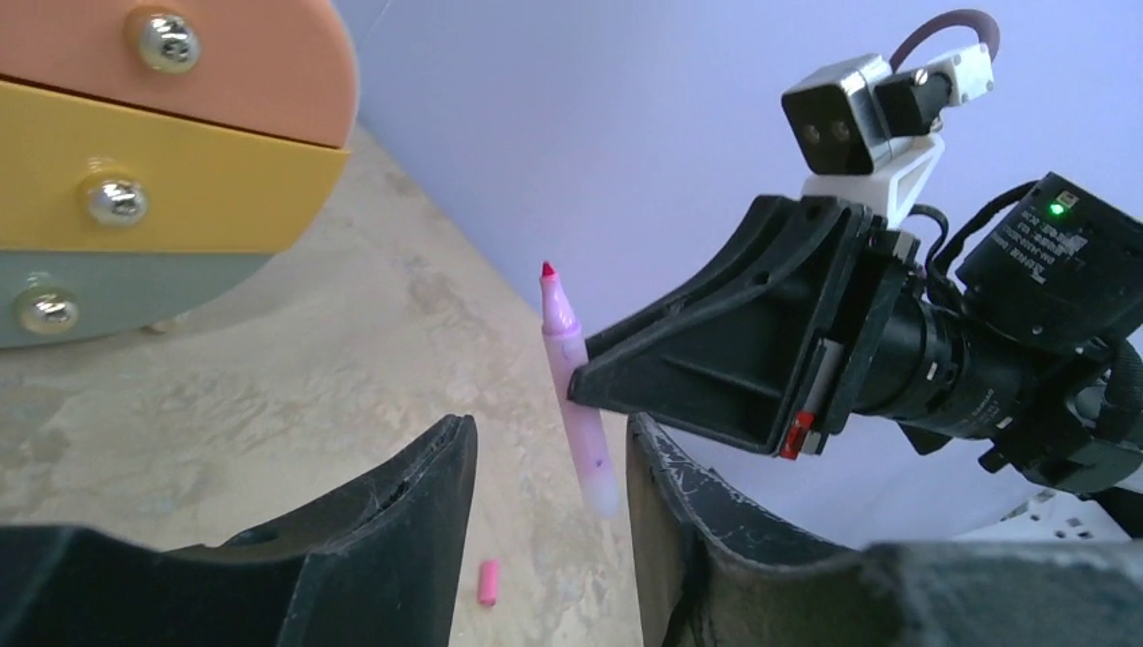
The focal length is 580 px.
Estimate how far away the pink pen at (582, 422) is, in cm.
22.6
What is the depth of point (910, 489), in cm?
71.6
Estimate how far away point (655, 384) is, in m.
0.22
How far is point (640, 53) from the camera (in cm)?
65.5
